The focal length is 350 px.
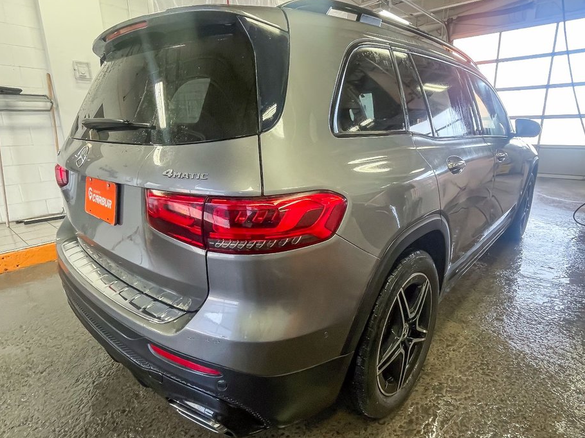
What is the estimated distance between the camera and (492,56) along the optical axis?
9344 mm

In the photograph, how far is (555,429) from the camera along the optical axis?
1.48 metres

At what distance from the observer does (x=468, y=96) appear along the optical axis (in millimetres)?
2193

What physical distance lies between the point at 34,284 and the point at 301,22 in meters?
3.09

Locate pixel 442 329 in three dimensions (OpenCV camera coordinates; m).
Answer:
(0.96, 0.70, 2.20)

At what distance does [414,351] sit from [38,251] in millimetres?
3537

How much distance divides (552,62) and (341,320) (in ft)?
34.1

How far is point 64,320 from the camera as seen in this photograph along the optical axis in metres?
2.43

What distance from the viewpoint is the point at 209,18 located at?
1.10 metres

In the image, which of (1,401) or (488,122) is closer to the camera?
(1,401)

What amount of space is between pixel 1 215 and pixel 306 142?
4.83 metres

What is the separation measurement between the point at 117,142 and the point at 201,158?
1.51 feet

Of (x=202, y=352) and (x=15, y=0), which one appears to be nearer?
(x=202, y=352)

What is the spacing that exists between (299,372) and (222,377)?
23cm

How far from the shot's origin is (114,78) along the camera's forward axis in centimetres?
146

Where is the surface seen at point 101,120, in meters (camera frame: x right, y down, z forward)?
(-0.68, -0.35, 1.27)

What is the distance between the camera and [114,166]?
1.20 meters

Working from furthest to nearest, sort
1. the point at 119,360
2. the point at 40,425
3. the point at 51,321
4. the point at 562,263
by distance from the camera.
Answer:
the point at 562,263 → the point at 51,321 → the point at 40,425 → the point at 119,360

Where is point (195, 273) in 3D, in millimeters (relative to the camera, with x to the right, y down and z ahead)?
(-278, 158, 1021)

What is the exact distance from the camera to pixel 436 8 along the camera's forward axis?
8884mm

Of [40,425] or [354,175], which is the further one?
[40,425]

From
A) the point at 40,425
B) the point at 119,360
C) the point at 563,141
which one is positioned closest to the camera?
the point at 119,360

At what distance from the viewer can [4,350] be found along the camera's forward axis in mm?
2130
